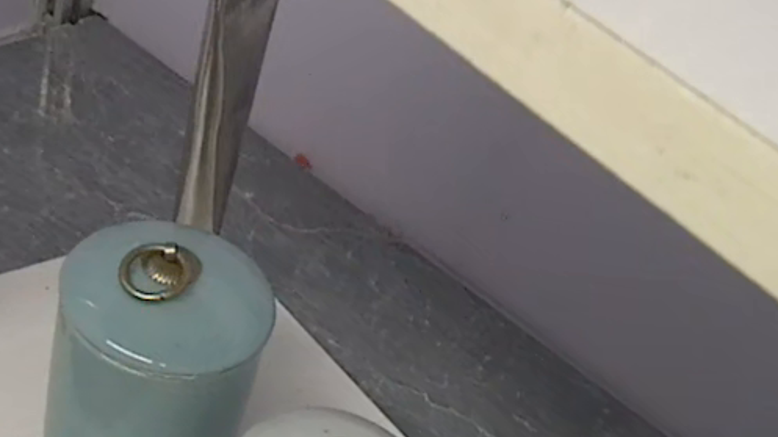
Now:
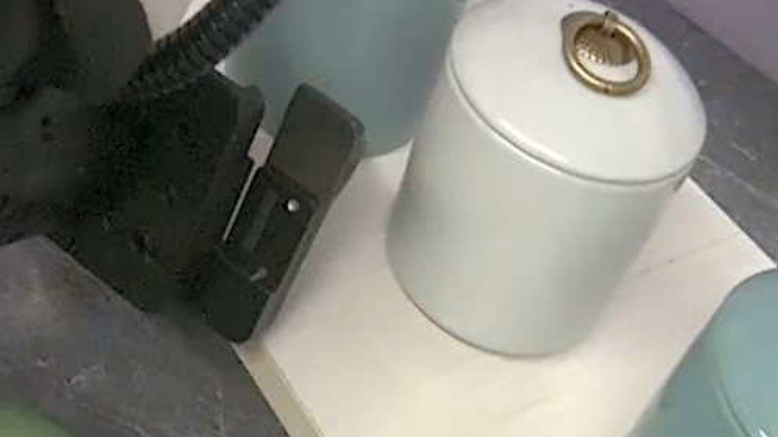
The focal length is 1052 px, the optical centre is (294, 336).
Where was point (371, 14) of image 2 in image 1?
[163, 428]
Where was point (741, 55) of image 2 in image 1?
[520, 326]
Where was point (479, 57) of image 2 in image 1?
out of view
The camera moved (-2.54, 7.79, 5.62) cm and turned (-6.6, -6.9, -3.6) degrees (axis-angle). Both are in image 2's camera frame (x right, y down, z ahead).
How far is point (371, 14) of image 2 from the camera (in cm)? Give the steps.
In image 1: (163, 428)
Lens distortion: small, but non-square pixels can throw off triangulation
Estimated depth ≈ 32.6 cm
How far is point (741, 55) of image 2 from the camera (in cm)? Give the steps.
In image 1: (520, 326)
Lens distortion: small, but non-square pixels can throw off triangulation
Estimated depth ≈ 60.7 cm
